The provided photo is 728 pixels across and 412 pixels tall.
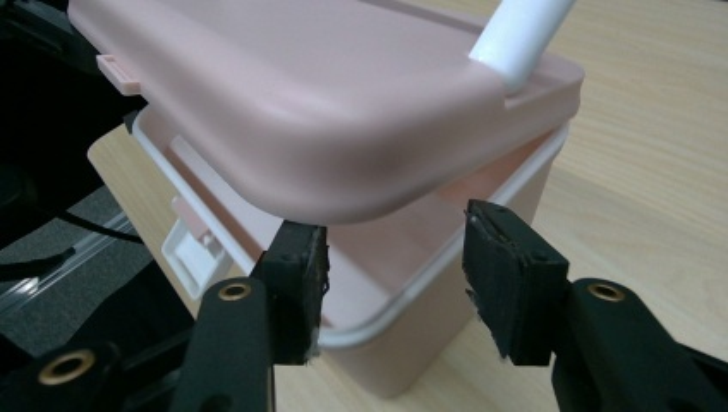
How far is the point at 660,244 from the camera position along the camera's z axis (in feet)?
0.840

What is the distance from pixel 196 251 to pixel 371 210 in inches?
10.55

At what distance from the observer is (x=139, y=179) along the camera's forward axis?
40.5 centimetres

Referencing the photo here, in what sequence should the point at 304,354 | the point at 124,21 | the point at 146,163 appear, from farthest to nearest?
the point at 146,163 → the point at 124,21 → the point at 304,354

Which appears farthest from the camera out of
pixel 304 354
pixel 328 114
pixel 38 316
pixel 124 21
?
pixel 38 316

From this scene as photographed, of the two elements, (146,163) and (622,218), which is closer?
(622,218)

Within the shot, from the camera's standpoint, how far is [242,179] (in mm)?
96

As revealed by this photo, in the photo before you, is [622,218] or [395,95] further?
[622,218]

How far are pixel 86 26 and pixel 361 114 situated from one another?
183mm

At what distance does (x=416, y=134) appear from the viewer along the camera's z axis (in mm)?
106

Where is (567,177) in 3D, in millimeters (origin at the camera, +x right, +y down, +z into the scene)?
(166, -23, 302)

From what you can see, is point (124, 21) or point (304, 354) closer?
point (304, 354)

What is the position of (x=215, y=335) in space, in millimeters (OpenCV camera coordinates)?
(-23, 20, 57)

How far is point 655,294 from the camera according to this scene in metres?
0.238

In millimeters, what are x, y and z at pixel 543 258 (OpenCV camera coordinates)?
(35, 10, 73)

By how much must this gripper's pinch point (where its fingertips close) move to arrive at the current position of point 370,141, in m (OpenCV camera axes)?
(-0.007, -0.023, -0.014)

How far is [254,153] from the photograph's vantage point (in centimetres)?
10.4

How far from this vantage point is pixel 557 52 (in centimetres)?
39.9

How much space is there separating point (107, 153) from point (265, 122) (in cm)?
44.7

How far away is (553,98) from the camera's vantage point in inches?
5.94

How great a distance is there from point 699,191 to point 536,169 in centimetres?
19.9

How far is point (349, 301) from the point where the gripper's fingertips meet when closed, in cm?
13.8

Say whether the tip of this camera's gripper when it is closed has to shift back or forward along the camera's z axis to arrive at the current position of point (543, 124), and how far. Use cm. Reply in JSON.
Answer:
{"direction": "forward", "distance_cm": 4.4}

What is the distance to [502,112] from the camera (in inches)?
5.07

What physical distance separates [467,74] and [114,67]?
0.154 meters

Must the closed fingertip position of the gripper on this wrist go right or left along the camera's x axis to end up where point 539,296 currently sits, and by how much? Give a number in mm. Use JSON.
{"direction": "right", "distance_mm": 25}

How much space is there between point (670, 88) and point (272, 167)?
40.2cm
